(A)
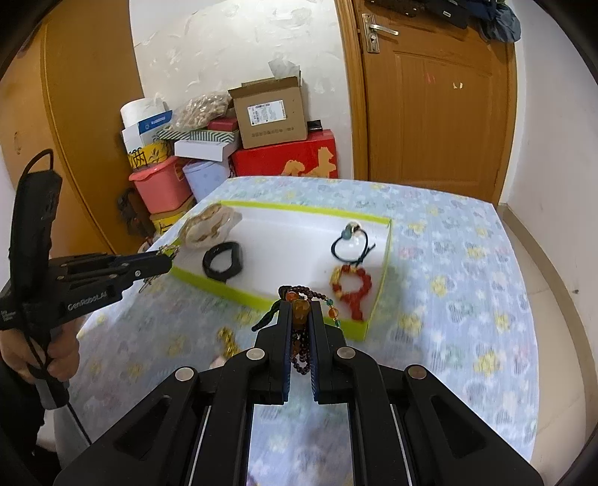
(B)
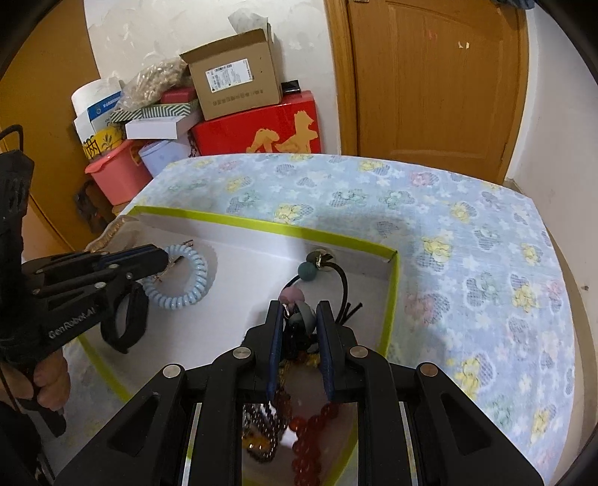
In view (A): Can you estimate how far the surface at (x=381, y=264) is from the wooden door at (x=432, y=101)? ~904 mm.
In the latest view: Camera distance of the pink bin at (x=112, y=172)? ~558 mm.
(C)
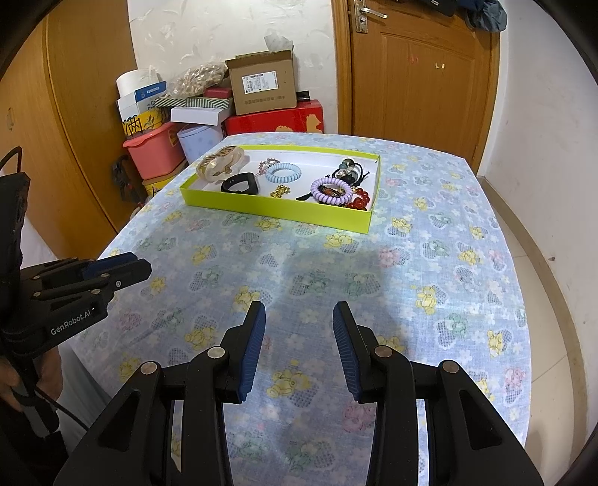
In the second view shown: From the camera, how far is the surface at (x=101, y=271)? ~103 mm.
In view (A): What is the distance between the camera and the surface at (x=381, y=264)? ~255 mm.
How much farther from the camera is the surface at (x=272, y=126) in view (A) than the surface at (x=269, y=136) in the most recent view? 243 mm.
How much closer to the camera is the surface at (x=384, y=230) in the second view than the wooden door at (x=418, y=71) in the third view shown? 507 mm.
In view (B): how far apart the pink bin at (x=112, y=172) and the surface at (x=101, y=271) ~738 mm.
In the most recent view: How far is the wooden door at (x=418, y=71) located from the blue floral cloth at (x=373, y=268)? ~1063 mm.
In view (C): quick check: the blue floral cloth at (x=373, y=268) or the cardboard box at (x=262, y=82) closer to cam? The blue floral cloth.
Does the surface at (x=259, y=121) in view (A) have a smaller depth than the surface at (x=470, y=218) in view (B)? No.
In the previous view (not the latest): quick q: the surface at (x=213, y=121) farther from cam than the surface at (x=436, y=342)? Yes.
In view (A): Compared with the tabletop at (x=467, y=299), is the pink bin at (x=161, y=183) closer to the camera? No.
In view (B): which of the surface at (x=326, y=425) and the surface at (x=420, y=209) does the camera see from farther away The surface at (x=420, y=209).
